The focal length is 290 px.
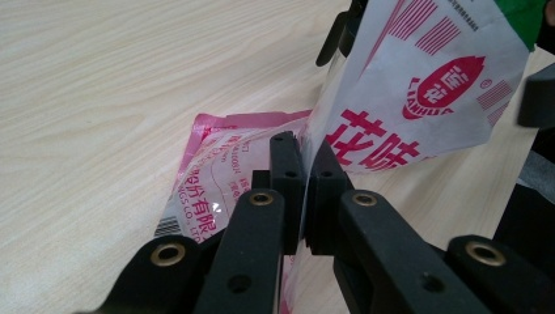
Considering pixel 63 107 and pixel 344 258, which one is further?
pixel 63 107

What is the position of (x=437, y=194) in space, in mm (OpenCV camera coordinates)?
(124, 29, 218)

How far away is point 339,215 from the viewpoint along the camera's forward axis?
7.4 centimetres

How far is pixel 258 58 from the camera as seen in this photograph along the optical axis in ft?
0.911

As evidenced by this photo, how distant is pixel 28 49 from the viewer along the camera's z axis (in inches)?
9.07

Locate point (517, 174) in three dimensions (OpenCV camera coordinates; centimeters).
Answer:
(21.1, 1.5, 24.7)

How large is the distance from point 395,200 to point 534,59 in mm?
359

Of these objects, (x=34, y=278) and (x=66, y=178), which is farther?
(x=66, y=178)

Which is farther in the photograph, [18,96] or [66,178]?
[18,96]

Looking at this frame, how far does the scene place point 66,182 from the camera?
0.172 metres

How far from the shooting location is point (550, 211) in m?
0.321

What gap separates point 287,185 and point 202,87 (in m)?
0.185

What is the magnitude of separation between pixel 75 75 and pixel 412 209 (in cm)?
27.9

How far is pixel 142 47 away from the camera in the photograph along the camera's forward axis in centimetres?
25.6

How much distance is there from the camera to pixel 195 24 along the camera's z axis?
0.293m

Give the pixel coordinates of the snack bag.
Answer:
(420, 98)

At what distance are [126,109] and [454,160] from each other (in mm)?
271

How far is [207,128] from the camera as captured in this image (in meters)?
0.212
